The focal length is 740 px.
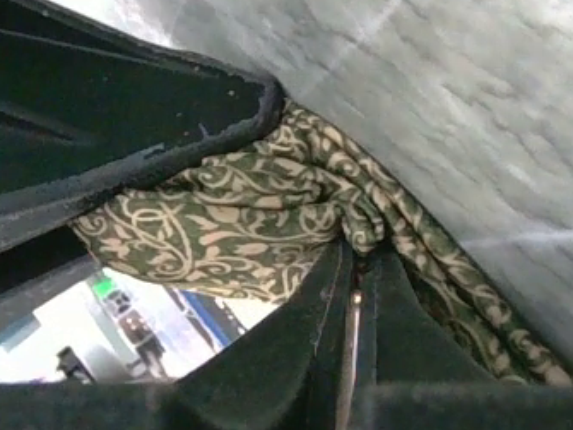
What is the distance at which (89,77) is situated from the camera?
0.15 metres

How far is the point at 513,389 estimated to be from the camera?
3.3cm

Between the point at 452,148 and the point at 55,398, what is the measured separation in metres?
0.09

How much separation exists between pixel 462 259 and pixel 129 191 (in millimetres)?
65

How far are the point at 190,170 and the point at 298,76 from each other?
1.10 inches

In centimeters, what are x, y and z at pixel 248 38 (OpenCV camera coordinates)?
(-0.7, -3.7, 15.5)

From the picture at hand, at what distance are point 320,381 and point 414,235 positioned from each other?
0.183ft

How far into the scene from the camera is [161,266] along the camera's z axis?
154 millimetres

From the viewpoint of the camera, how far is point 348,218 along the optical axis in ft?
0.46

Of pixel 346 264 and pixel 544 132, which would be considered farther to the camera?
pixel 346 264

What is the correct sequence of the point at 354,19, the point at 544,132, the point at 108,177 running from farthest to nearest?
1. the point at 108,177
2. the point at 354,19
3. the point at 544,132

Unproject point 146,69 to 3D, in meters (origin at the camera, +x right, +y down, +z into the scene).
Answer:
(-0.028, -0.030, 0.154)

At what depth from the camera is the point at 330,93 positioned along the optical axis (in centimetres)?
13.8

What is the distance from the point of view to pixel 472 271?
0.13m

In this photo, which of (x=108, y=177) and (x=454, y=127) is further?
(x=108, y=177)

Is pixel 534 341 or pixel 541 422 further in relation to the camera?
pixel 534 341

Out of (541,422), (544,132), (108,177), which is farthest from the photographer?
(108,177)

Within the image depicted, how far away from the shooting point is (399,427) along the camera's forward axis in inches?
1.27

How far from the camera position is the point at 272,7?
13.6 cm

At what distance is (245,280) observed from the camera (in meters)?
0.15

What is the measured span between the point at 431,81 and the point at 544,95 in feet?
0.07

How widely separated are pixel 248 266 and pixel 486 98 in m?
0.07

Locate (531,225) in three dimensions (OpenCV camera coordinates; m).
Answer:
(0.036, 0.002, 0.107)
